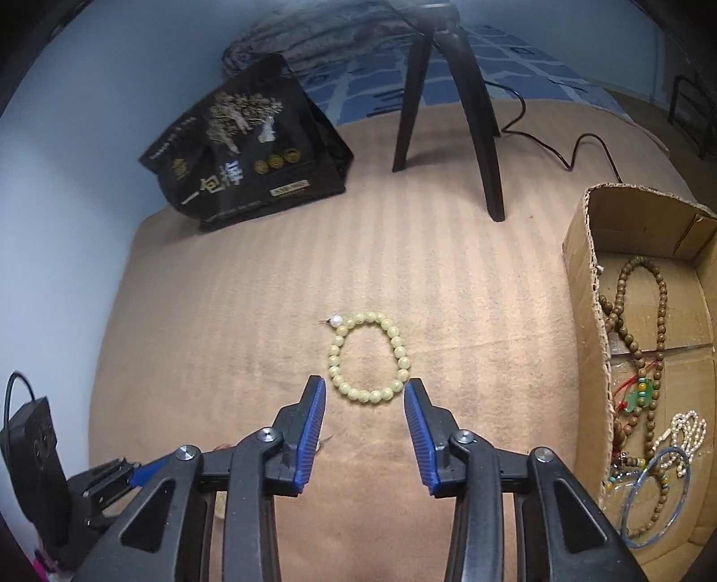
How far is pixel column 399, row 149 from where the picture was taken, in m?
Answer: 0.239 m.
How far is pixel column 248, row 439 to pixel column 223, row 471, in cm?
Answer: 1.4 cm.
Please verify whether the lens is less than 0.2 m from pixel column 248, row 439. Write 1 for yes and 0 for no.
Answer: 1
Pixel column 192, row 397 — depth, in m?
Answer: 0.227 m.
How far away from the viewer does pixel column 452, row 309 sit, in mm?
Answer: 179 mm.
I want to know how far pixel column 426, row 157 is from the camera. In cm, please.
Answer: 25.2 cm.
